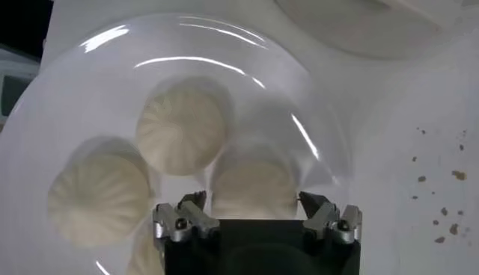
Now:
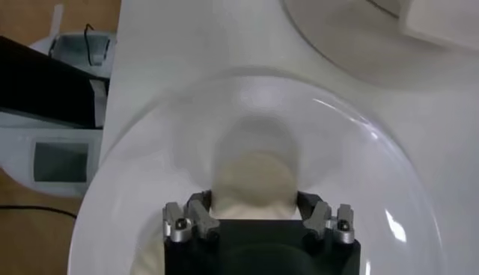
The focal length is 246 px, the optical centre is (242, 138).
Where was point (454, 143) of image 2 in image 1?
[391, 112]
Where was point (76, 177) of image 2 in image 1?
hidden
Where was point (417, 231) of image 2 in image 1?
[334, 187]
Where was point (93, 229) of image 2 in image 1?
[18, 146]
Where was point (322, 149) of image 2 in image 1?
[260, 99]
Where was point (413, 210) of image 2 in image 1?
[335, 167]
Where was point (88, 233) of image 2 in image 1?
[12, 149]
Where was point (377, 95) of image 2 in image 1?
[327, 55]
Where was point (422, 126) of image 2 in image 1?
[365, 92]
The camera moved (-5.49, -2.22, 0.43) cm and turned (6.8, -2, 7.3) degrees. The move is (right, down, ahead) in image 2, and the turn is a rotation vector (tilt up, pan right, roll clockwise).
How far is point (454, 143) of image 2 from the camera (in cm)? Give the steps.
Match in image 1: (391, 112)
Lens distortion: small
Corrected for the turn = (391, 112) rotated by (-6.8, 2, -7.3) degrees = (399, 122)
Parallax in x = 399 - 454 = -55 px
Pixels from centre = 399 - 242 = 157 px
Depth = (focal length * move right - pixels from centre * move ahead) / parallax = (246 * (-5.49) - 157 * 0.43) / (-55) = (-1350.54 - 67.51) / (-55) = -1418.05 / (-55) = 25.8 cm
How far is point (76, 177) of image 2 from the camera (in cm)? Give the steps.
Match in image 1: hidden, so can't triangulate
Depth by eye ≈ 76.5 cm
